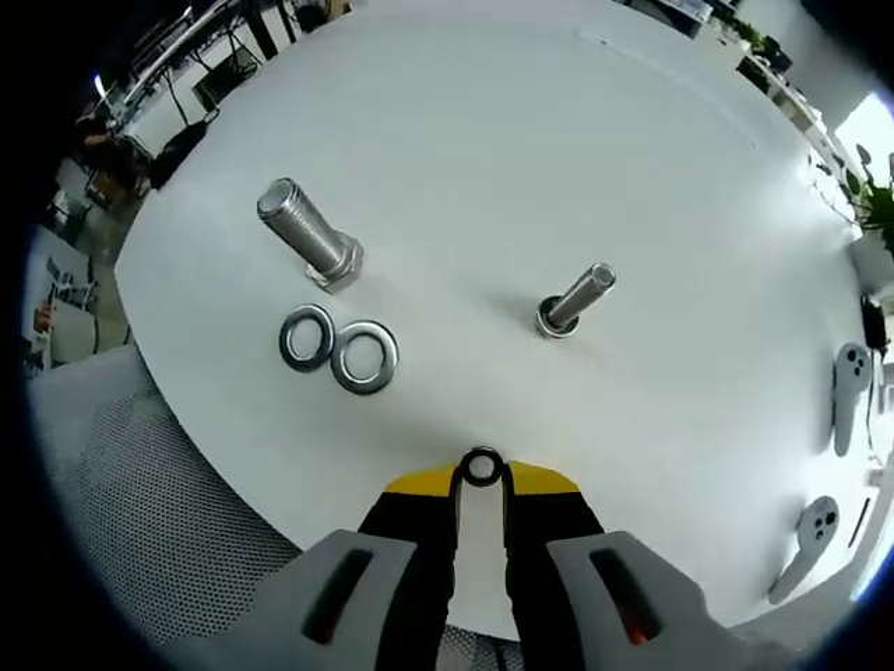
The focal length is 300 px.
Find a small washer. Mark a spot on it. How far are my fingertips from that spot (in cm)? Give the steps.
Where the fingertips would meet: pixel (496, 455), depth ~ 12.8 cm
Small washer: pixel (358, 329), depth ~ 13.9 cm
Ahead = object depth - fingertip depth = 13.9 - 12.8 = 1.1 cm
Right of the fingertips ~ -6.7 cm
Down from the fingertips ~ -5.8 cm
Straight-line distance = sqrt(ahead**2 + right**2 + down**2) = sqrt(1.1**2 + (-6.7)**2 + (-5.8)**2) = 8.9 cm
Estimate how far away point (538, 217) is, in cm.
15.3
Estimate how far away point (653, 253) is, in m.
0.150
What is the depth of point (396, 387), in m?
0.135
